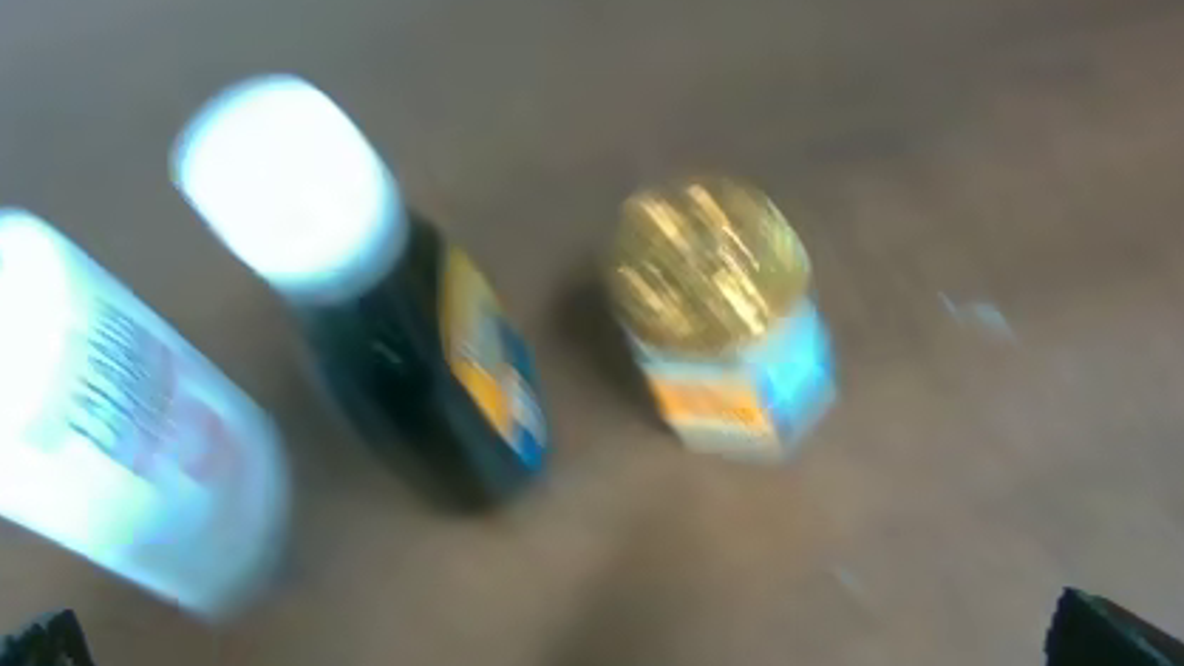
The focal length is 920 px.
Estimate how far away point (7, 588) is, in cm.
27.1
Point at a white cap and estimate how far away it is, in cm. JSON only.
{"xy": [290, 185], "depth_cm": 15.3}
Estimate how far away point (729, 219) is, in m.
0.196
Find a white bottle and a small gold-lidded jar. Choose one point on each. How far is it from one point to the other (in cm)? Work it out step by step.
White bottle: at (60, 398), depth ≈ 18.0 cm
Small gold-lidded jar: at (720, 315), depth ≈ 18.4 cm
Gap across the image ≈ 13.2 cm
Depth gap = 18.4 - 18.0 = 0.4 cm
Total distance = √(gap across the image² + depth gap²) = √(13.2² + 0.4²) = 13.2 cm
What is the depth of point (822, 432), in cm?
21.8
